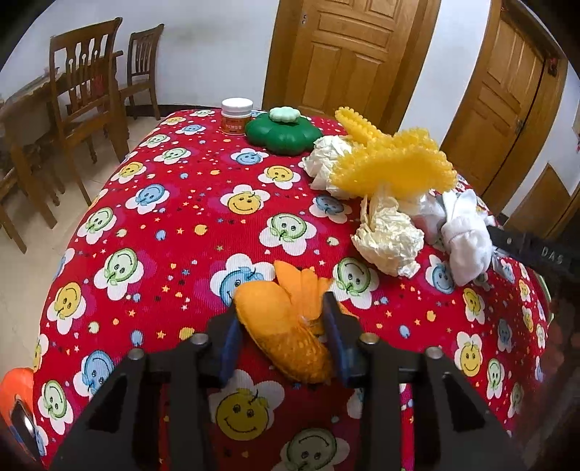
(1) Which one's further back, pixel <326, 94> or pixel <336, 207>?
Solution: pixel <326, 94>
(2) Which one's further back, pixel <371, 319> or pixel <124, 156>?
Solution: pixel <124, 156>
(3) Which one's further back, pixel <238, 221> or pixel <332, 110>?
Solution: pixel <332, 110>
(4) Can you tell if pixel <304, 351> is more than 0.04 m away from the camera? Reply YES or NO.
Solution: YES
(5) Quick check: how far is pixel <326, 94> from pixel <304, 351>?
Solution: about 1.777 m
